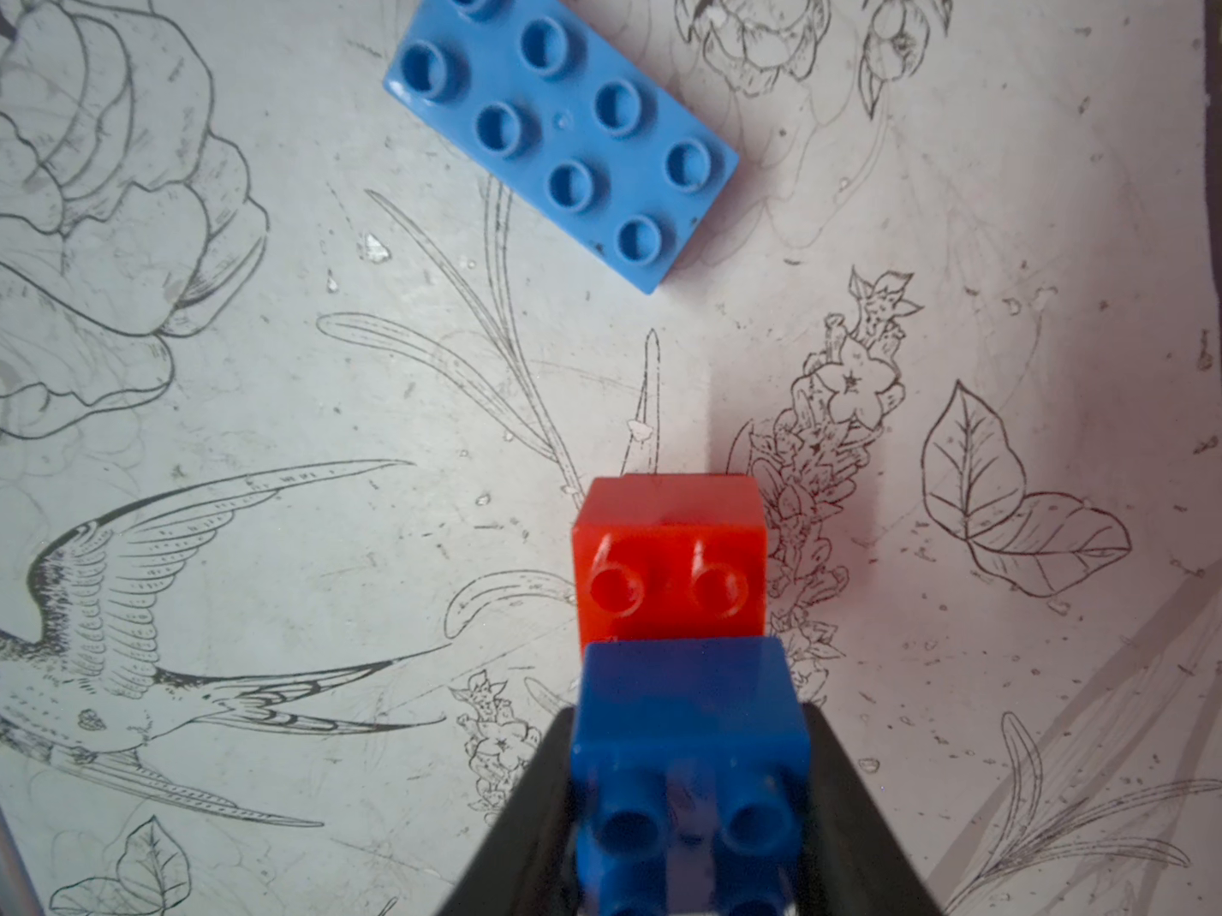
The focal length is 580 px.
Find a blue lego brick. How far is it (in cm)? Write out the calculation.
Location: (504, 71)
Edges: (498, 178), (608, 44)
Size in the image = √((608 - 498)² + (178 - 44)²) = 173 px
Actual size ≈ 3.1 cm
Distance = focal length × actual size / size in the image = 580 × 3.1 / 173 = 10.4 cm
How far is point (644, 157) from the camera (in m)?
0.11
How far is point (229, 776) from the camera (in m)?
0.19
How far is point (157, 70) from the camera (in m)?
0.13
